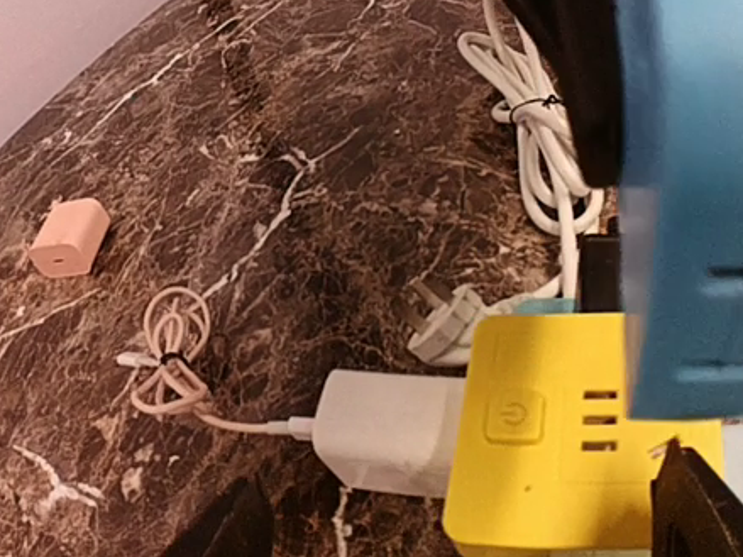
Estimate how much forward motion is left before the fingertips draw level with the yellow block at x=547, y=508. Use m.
0.008 meters
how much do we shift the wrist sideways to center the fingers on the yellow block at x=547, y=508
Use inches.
right by 0.9 inches
